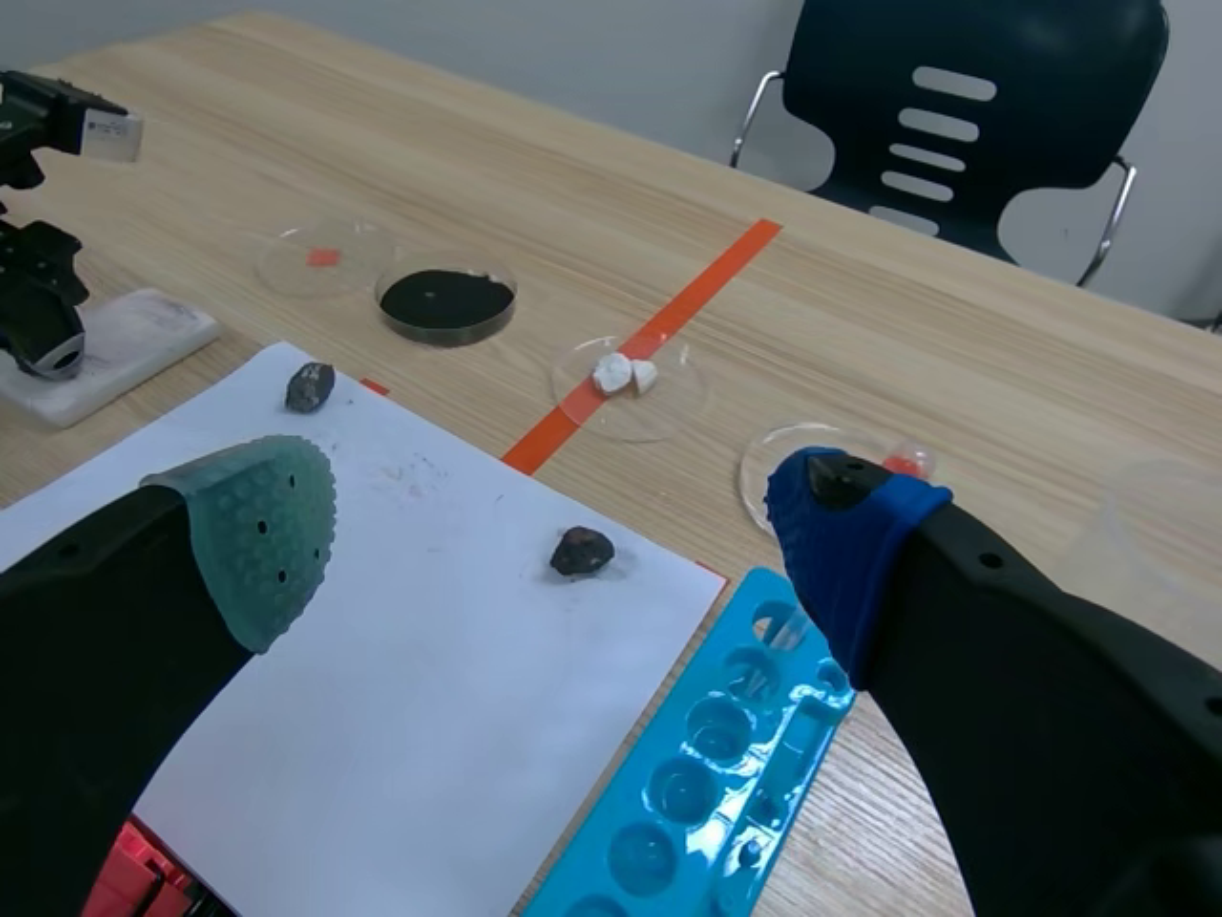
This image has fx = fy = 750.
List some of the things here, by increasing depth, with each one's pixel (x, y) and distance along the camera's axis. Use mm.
- blue plastic tray: [697, 814]; 238 mm
- white paper sheet: [478, 642]; 313 mm
- dark rock: [581, 549]; 330 mm
- clear plastic cup: [1152, 553]; 374 mm
- dark rock: [310, 386]; 390 mm
- clear petri dish: [762, 455]; 400 mm
- red plastic object: [898, 465]; 403 mm
- white stone: [611, 375]; 417 mm
- white stone: [644, 373]; 423 mm
- clear petri dish: [678, 396]; 427 mm
- petri dish with black powder: [436, 298]; 469 mm
- red plastic object: [317, 256]; 498 mm
- clear petri dish: [325, 256]; 499 mm
- black chair: [940, 113]; 1014 mm

